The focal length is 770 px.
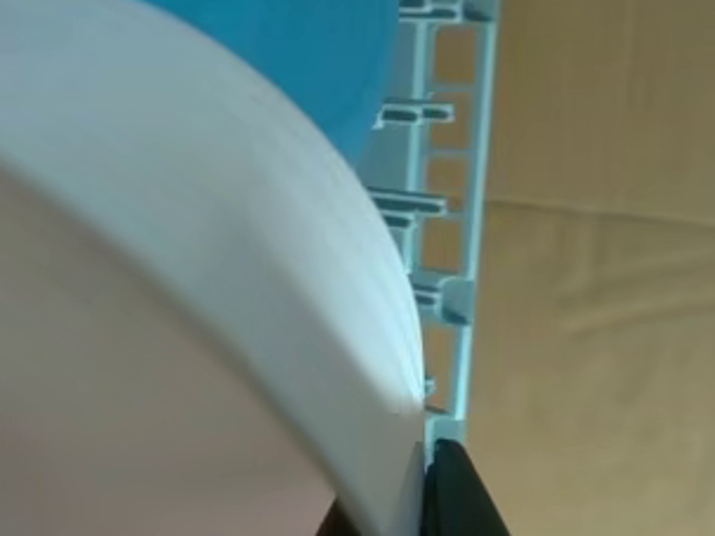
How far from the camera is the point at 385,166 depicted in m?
0.478

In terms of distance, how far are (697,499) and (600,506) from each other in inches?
3.05

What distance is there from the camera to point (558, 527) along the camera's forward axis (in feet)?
2.172

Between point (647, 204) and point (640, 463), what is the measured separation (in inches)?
8.37

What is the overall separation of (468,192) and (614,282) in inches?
8.04

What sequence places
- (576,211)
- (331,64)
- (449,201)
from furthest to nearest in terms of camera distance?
1. (576,211)
2. (449,201)
3. (331,64)

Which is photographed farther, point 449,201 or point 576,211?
point 576,211

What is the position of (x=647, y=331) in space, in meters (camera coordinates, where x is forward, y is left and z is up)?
(0.603, -0.232, -0.050)

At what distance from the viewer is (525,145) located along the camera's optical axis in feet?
2.034

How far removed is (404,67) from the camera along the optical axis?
0.462 metres

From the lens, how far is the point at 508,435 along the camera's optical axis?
66.6cm

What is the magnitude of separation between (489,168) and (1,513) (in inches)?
21.01

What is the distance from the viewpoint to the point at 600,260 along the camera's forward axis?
0.609 meters

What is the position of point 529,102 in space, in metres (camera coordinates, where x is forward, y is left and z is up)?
(0.613, -0.141, 0.135)

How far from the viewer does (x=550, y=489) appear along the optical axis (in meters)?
0.658

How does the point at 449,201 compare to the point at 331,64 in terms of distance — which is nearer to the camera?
the point at 331,64

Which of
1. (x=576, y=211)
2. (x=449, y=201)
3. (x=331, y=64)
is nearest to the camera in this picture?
(x=331, y=64)

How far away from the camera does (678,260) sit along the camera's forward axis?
585mm

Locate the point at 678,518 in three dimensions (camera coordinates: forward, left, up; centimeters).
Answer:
(61.8, -26.1, -20.2)

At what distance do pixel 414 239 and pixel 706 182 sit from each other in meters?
0.248

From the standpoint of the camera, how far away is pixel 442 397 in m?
0.511

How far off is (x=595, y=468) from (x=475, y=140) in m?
0.330
